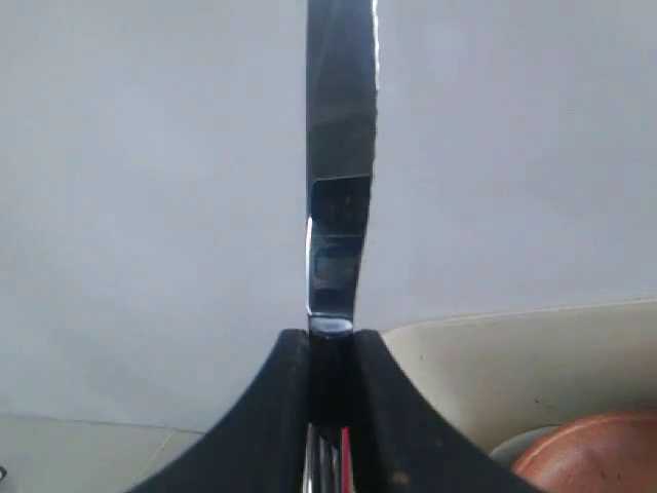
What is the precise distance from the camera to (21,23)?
29.0 cm

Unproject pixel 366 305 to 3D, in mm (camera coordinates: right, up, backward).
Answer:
(26, -52, -330)

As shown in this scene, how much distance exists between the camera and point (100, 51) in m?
0.279

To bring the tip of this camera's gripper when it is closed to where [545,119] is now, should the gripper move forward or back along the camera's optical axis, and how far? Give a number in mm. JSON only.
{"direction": "forward", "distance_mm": 88}

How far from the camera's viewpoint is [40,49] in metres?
0.297

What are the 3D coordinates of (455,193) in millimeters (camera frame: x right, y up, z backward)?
(63, 16, -249)

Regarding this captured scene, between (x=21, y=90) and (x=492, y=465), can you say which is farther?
(x=21, y=90)

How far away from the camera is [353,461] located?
0.351ft

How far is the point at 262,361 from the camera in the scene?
0.435 m

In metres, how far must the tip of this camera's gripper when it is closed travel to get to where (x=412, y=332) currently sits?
0.208

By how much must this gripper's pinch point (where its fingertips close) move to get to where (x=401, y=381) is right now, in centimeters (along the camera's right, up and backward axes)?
(1.2, 0.6, 2.9)

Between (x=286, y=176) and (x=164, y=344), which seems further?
(x=164, y=344)

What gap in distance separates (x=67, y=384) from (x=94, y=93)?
21.50 inches

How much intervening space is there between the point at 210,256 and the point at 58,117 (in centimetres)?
13.4

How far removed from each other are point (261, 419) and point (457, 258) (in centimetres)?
21.2

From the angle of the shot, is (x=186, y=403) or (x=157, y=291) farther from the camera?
(x=186, y=403)

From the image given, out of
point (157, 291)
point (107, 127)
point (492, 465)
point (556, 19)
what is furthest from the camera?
point (157, 291)

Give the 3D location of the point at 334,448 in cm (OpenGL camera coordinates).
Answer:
(0.1, -4.5, -10.4)

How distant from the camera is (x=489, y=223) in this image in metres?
0.252

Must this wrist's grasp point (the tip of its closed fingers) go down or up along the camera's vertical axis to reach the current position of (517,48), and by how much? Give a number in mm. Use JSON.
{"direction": "up", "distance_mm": 101}

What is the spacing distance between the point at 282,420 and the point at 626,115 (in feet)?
0.599

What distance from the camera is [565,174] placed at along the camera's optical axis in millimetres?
220

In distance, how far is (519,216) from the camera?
0.794 feet

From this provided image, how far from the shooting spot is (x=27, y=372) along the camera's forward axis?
29.46 inches

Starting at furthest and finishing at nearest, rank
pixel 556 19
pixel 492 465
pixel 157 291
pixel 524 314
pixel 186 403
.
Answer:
pixel 186 403 → pixel 157 291 → pixel 524 314 → pixel 556 19 → pixel 492 465

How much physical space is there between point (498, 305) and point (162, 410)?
475 mm

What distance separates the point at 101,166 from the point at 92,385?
429 mm
